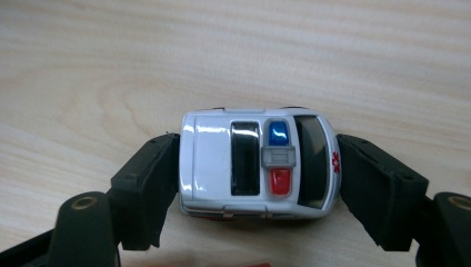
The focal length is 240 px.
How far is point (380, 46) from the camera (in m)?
0.115
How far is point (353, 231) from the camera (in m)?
0.103
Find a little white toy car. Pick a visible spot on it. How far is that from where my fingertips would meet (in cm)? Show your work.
Where the fingertips would meet: at (254, 147), depth ~ 11.2 cm
Little white toy car: at (263, 188), depth ~ 6.5 cm
Ahead = object depth - fingertip depth = 6.5 - 11.2 = -4.7 cm
Right of the fingertips ~ -0.1 cm
Down from the fingertips ~ 0.8 cm
Straight-line distance = sqrt(ahead**2 + right**2 + down**2) = sqrt((-4.7)**2 + (-0.1)**2 + 0.8**2) = 4.8 cm
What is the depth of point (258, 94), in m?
0.113
